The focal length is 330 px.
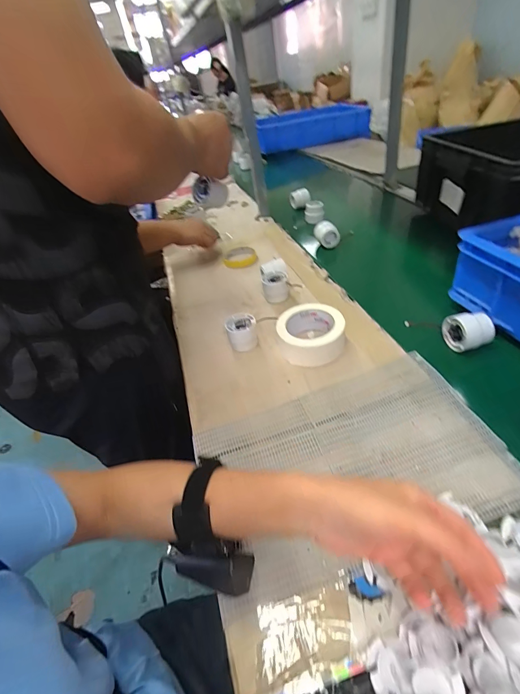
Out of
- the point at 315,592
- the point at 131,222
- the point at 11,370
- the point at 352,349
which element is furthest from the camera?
the point at 352,349

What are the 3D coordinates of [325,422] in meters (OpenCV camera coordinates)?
(0.089, 0.103, 0.454)

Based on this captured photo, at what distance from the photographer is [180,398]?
52.7 cm

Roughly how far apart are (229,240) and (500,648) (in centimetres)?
93.7

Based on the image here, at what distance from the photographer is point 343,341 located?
0.561 meters

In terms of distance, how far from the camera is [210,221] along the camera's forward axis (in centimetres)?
108.6

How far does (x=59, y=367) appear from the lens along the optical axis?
409 mm

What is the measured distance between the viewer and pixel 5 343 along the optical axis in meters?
0.382

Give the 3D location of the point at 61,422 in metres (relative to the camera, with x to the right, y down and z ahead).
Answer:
(-0.283, 0.108, 0.478)

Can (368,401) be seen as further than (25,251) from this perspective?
Yes

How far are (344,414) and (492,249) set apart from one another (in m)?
0.328

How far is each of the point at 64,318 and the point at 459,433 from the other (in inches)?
19.26

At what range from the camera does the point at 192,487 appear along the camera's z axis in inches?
11.55

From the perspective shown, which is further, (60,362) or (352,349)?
(352,349)

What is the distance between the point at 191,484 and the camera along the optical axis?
295 mm

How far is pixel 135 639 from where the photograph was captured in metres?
0.385

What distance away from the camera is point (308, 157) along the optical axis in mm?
1594

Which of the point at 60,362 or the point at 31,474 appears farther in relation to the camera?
the point at 60,362

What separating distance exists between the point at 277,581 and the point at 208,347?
379 millimetres

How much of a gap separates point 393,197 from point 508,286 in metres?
0.747

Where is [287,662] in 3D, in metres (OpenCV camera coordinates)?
(0.024, 0.267, 0.283)

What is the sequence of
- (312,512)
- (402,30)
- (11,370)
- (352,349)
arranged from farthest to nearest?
(402,30), (352,349), (11,370), (312,512)

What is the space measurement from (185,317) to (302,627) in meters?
0.563
